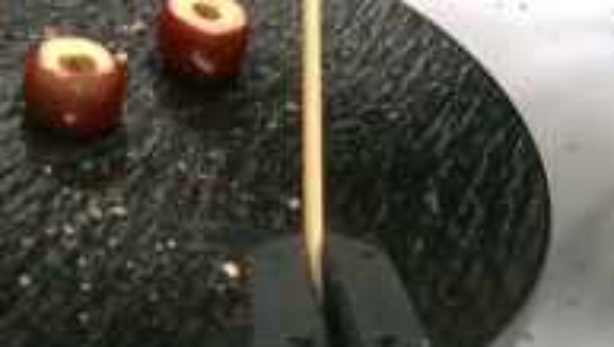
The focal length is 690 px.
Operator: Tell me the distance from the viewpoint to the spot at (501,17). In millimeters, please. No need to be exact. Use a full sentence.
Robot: Measured from the camera, the spot at (501,17) is 345 mm away.
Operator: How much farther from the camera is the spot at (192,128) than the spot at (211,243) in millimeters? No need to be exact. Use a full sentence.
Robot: The spot at (192,128) is farther from the camera than the spot at (211,243) by 35 mm.
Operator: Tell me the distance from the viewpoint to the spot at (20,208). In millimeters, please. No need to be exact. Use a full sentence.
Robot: From the look of it, the spot at (20,208) is 170 mm from the camera.
